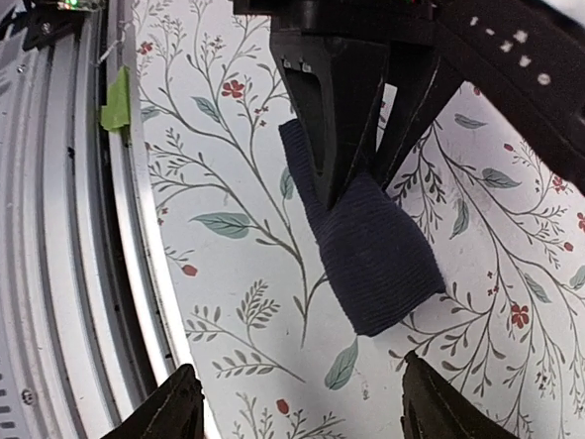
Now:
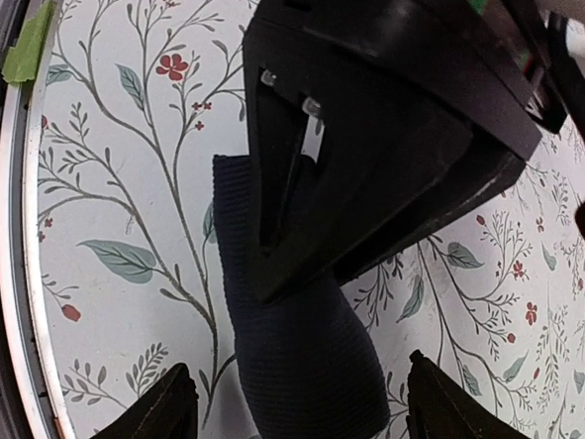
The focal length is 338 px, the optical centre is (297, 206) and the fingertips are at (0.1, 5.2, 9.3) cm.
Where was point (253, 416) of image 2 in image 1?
[336, 291]
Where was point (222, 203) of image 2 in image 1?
[290, 153]
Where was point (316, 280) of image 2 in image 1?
[354, 177]
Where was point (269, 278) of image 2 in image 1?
[322, 189]
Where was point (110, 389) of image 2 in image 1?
[224, 325]
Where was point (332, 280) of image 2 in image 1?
[368, 178]
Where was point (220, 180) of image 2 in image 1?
[285, 139]
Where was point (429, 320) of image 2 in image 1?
[479, 235]
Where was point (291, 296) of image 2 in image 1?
[343, 195]
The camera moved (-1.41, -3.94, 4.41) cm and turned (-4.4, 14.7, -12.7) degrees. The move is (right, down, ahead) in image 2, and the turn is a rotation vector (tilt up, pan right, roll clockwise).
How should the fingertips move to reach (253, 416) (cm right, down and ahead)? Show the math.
In image 1: (336, 291)
Lens distortion: too large to triangulate
Depth by eye ~ 9.7 cm
Right of the camera ~ -1.5 cm
Down from the camera ~ 7.0 cm
Offset = (right, down, depth) - fingertips = (-1.5, 7.0, 9.7) - (0.1, 5.2, 9.3) = (-1.6, 1.8, 0.4) cm
Would closing now pinch that exact spot? maybe
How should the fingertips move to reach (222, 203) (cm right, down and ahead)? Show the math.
In image 1: (290, 153)
Lens distortion: small
Without the rotation = (290, 153) rotated by (4.4, -14.7, 12.7) degrees = (216, 114)
Disparity in y = 114 - 203 = -89 px
Pixels from centre = 114 - 206 = -92 px
Depth = (focal length * move down - pixels from centre * move ahead) / disparity = (338 * (-3.94) - (-92) * 4.41) / (-89) = (-1331.72 - (-405.72)) / (-89) = -926 / (-89) = 10.4 cm
Right of the camera = (x - centre x) * depth / focal length = (222 - 297) * 10.4 / 338 = -2.3 cm
Down from the camera = (y - centre y) * depth / focal length = (203 - 206) * 10.4 / 338 = -0.1 cm
Offset = (right, down, depth) - fingertips = (-2.3, -0.1, 10.4) - (0.1, 5.2, 9.3) = (-2.4, -5.3, 1.1) cm
Would closing now pinch that exact spot? no
